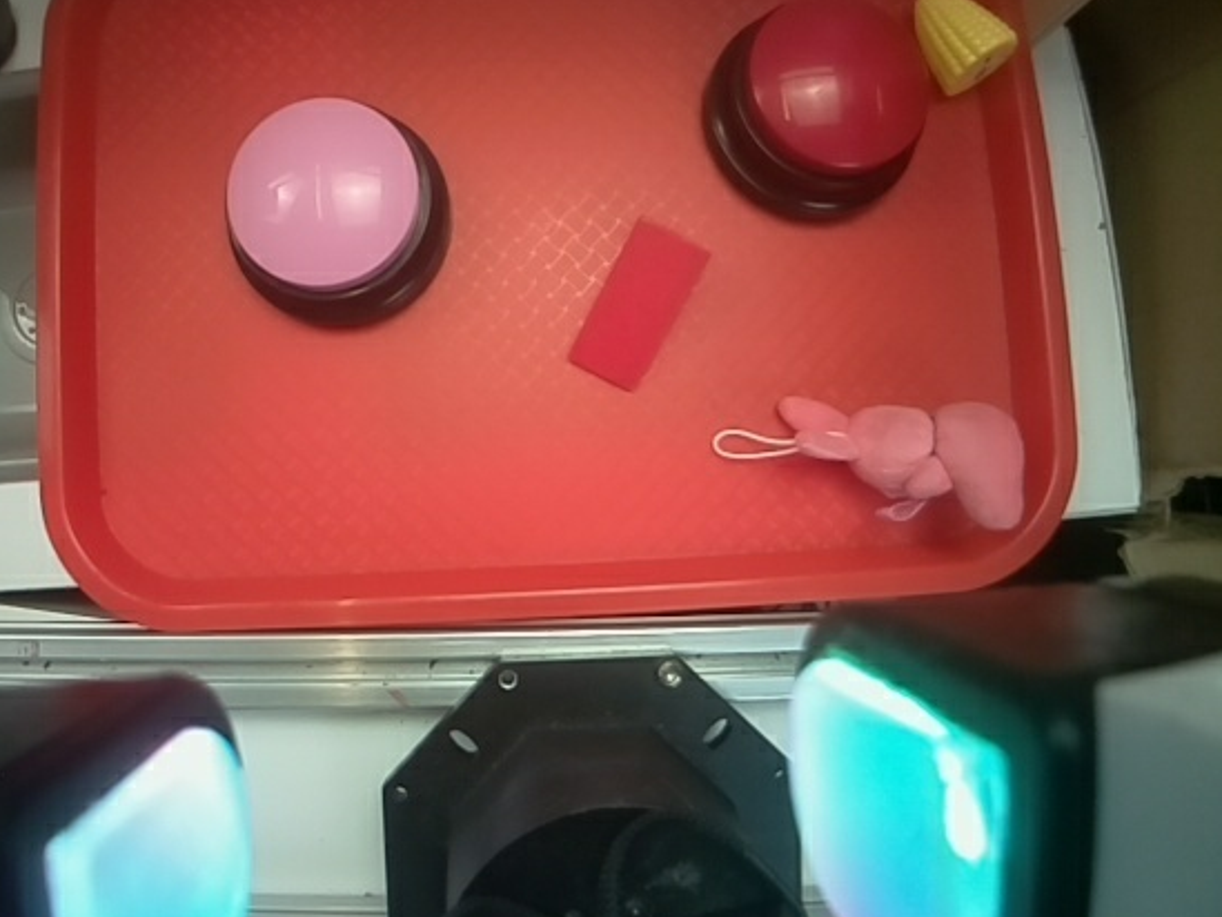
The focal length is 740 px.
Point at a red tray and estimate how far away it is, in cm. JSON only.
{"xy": [141, 561], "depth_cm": 29.0}
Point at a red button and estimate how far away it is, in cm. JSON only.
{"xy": [820, 94], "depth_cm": 26.5}
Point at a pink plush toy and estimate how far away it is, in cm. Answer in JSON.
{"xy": [909, 455], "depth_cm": 26.5}
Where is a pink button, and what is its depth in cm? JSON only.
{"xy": [328, 196], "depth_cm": 26.5}
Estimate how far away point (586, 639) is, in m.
0.29
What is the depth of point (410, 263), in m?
0.28
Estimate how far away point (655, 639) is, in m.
0.29
